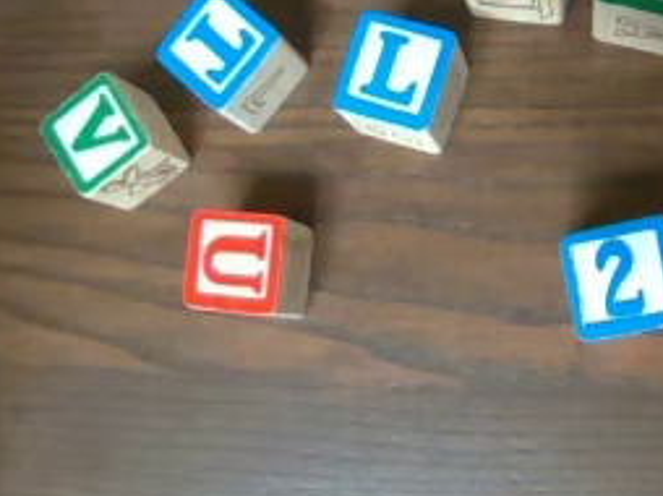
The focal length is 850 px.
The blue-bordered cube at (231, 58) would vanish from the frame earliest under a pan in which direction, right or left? right
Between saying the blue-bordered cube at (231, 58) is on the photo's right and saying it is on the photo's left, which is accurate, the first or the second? the second
